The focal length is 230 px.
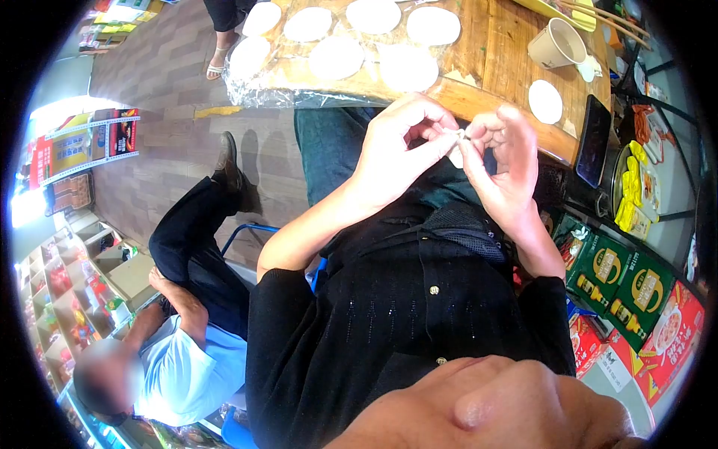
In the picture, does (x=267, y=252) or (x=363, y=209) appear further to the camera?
(x=267, y=252)

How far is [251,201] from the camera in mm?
1021

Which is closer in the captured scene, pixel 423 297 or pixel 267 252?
pixel 423 297

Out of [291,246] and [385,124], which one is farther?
[291,246]

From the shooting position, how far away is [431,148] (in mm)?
193

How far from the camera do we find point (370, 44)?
9.76 inches

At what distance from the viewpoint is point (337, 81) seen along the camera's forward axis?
0.910 feet

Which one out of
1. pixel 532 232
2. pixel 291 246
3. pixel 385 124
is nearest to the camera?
pixel 385 124

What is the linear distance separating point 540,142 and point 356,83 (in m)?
0.29

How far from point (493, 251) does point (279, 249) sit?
0.32m

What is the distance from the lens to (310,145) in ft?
1.25

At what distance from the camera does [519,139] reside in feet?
0.44

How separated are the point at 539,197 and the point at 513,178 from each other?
82.6 centimetres

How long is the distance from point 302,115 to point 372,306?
33.1 centimetres

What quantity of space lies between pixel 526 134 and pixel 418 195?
0.952 feet

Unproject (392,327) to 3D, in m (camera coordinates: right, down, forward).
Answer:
(0.030, 0.104, 0.226)

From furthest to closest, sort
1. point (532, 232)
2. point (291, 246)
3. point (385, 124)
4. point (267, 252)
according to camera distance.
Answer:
point (267, 252) > point (291, 246) > point (532, 232) > point (385, 124)

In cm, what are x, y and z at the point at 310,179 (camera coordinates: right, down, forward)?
(-10.0, -9.2, 41.5)

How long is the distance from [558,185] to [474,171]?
0.86 metres

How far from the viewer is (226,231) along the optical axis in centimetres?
112.7

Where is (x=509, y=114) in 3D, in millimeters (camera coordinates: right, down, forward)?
(105, -82, 127)

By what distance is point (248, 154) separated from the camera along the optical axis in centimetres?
99.5

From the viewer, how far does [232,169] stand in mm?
857
